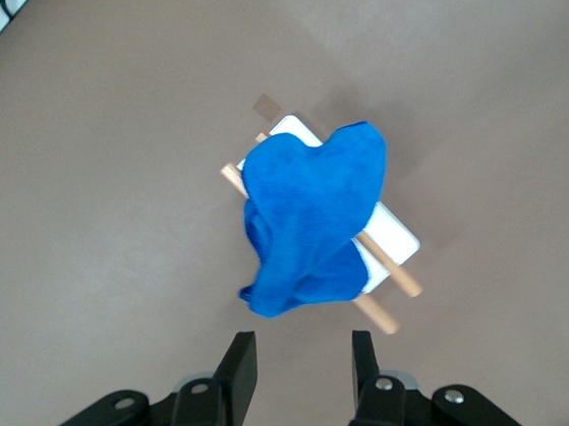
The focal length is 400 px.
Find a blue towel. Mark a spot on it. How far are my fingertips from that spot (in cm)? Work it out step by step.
Where the fingertips would meet: at (304, 352), depth ≈ 16.4 cm
Blue towel: at (313, 194), depth ≈ 33.3 cm
Ahead = object depth - fingertip depth = 33.3 - 16.4 = 16.9 cm
Right of the fingertips ≈ -0.3 cm
Down from the fingertips ≈ -7.0 cm
Distance = √(ahead² + right² + down²) = √(16.9² + (-0.3)² + (-7.0)²) = 18.3 cm
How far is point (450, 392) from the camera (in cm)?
10.9
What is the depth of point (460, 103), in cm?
48.1
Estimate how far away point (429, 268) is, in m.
0.53
